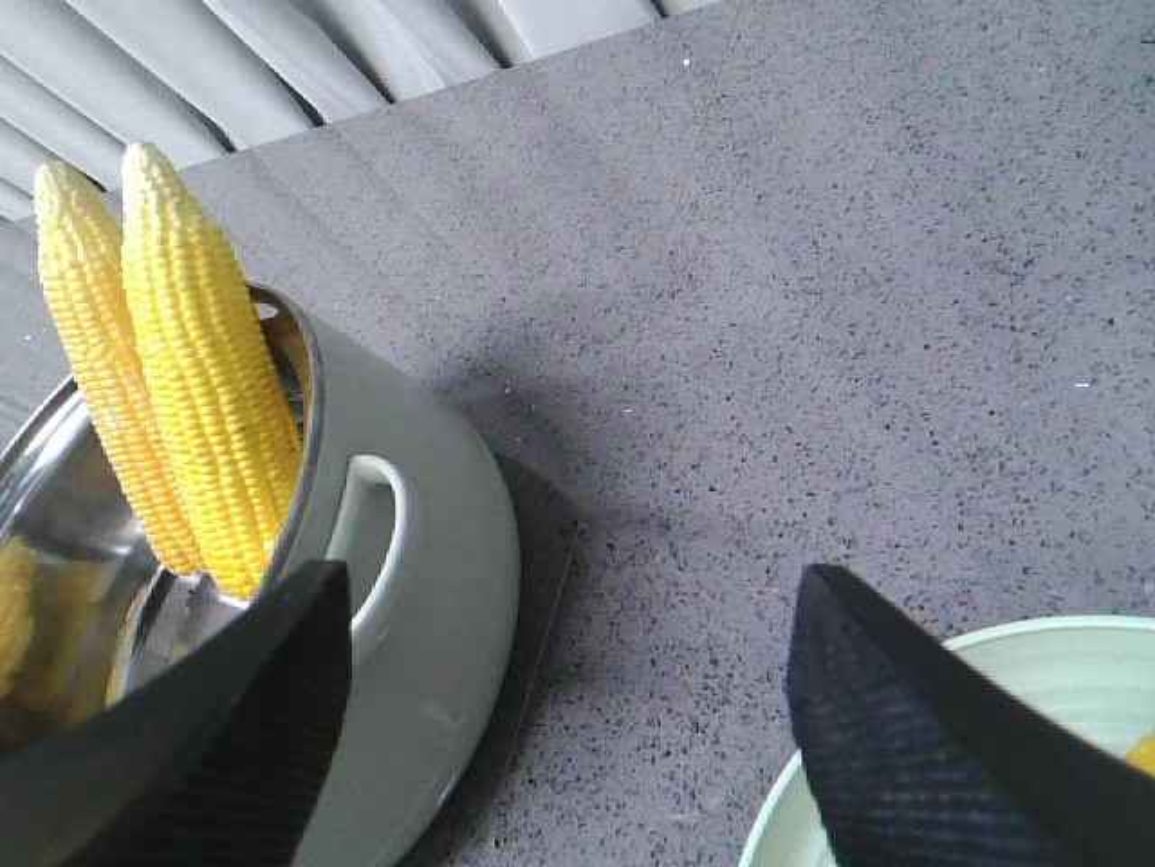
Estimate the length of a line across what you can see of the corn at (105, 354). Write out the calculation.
Actual size ≈ 16.0 cm
Opposite edges: (57, 164), (154, 549)
Apparent size = √((154 − 57)² + (549 − 164)²) = 397 px
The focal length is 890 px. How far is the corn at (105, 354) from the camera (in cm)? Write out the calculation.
Depth = focal length × actual size ÷ apparent size = 890 × 16.0 ÷ 397 = 35.9 cm
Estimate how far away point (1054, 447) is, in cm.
29.4
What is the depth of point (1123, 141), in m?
0.341
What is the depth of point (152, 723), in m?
0.076
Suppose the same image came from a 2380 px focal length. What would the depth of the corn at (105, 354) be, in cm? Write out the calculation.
Depth = focal length × actual size ÷ apparent size = 2380 × 16.0 ÷ 397 = 95.9 cm
